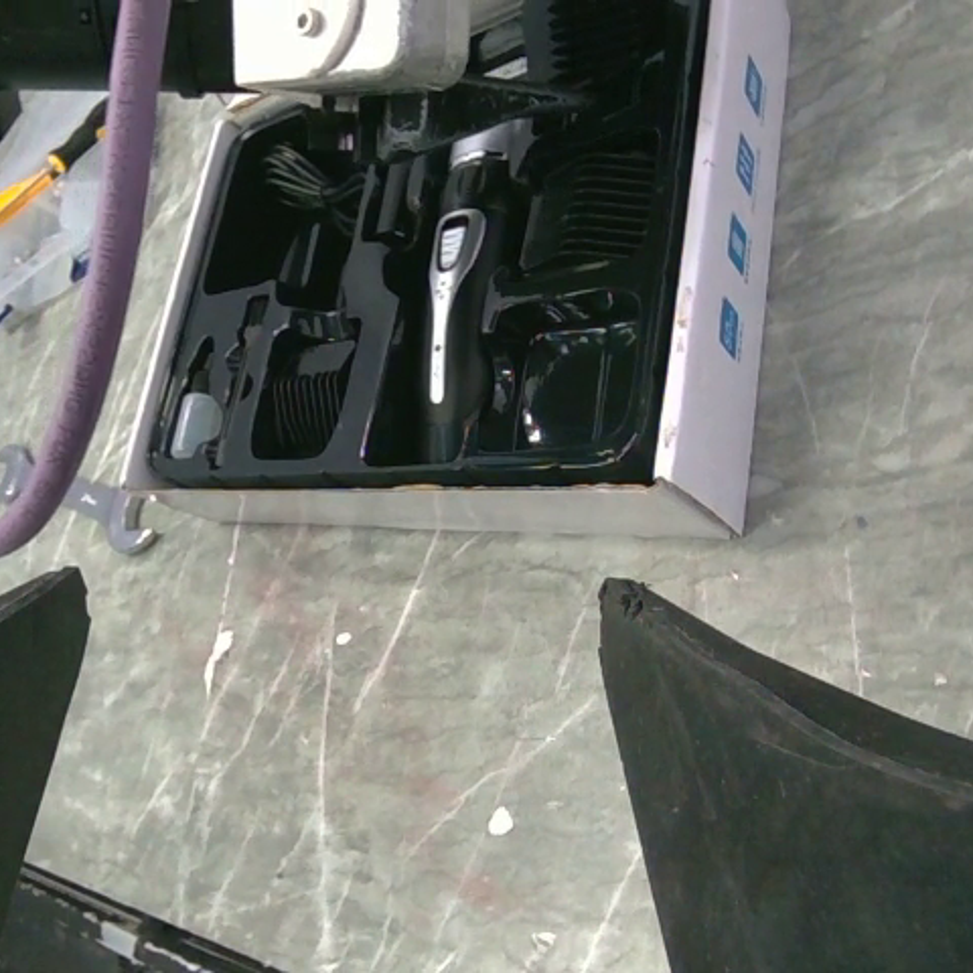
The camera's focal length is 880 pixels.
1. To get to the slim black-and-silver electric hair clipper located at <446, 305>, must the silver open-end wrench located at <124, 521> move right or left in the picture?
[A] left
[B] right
[B]
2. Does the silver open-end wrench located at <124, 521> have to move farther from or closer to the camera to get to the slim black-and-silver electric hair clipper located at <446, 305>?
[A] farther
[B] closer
[B]
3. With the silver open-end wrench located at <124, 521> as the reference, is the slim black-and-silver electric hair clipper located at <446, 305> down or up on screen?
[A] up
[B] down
[A]
